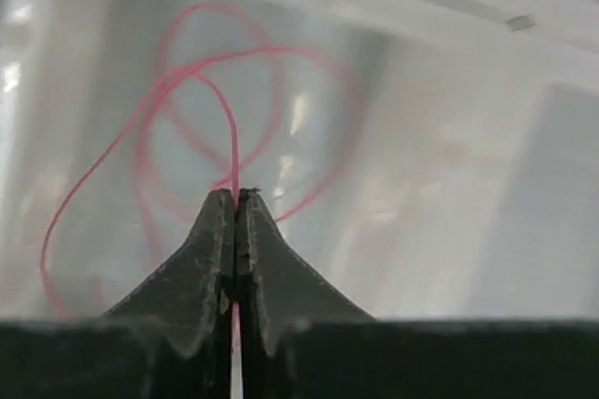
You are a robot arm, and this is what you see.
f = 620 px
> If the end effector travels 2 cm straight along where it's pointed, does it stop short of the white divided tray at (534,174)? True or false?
True.
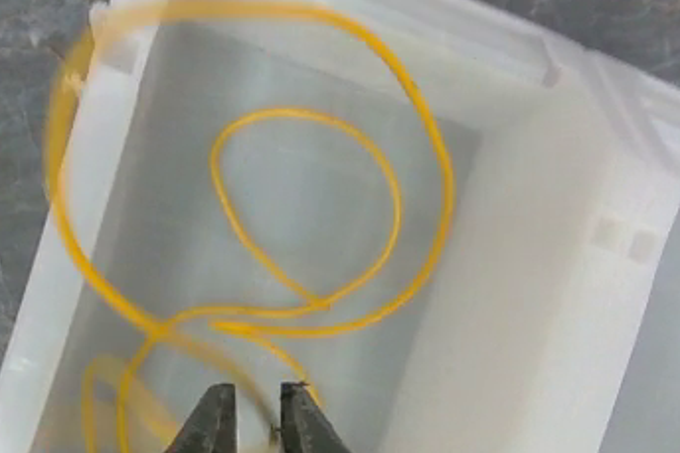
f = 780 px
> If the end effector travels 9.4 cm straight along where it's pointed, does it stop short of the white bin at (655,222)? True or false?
False.
